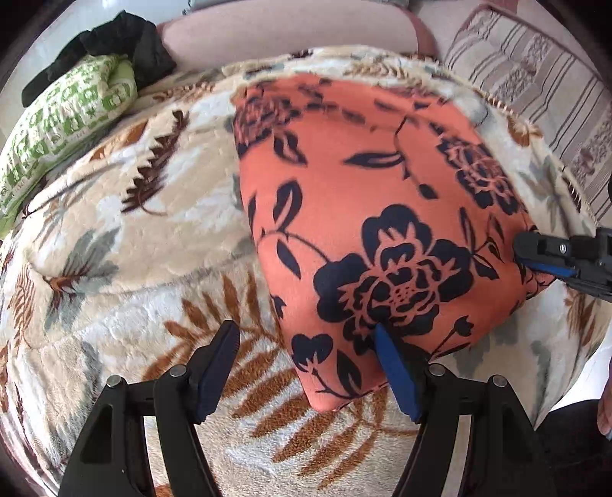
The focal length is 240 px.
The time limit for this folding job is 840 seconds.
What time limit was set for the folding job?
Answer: 840 seconds
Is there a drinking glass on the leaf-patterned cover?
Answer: No, there isn't one.
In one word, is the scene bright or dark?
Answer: Bright
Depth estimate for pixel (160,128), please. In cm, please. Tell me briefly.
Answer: Maybe 25.9 centimeters.
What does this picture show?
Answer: Black gripper jaws are near an orange fabric item with dark flowers, which lies on a pale leaf-patterned cover with cushions and cloth around it.
